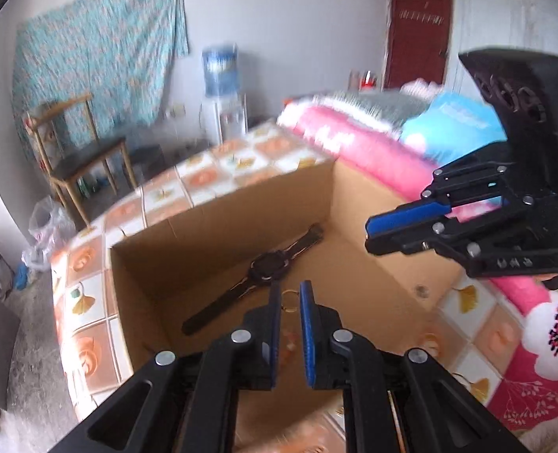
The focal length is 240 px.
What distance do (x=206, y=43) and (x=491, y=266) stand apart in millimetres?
1845

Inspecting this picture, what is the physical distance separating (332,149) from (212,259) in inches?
16.06

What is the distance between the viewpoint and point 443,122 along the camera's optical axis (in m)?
0.38

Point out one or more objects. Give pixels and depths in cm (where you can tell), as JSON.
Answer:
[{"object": "water dispenser", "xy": [221, 84]}, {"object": "open cardboard box", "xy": [224, 219], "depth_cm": 25.6}, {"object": "black wristwatch", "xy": [265, 270], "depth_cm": 29.0}, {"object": "small gold ring", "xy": [290, 300]}]

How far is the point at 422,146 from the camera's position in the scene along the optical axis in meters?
0.43

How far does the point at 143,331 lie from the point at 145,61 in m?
1.65

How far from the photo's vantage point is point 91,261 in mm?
312

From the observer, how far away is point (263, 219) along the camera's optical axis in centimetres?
28.5

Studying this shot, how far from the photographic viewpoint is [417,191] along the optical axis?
0.41 metres

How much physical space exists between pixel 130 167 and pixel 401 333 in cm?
124.3

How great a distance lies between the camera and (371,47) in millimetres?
1974

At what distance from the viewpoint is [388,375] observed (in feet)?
0.20

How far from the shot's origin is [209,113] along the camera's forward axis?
1.49 m

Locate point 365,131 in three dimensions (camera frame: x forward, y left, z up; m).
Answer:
(0.543, -0.214, 0.238)

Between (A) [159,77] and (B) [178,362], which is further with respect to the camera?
(A) [159,77]

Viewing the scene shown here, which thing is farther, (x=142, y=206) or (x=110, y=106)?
(x=110, y=106)

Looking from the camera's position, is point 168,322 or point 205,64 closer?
point 168,322

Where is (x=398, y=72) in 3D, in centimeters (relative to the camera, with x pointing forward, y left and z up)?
(206.8, -131.0, 173.6)
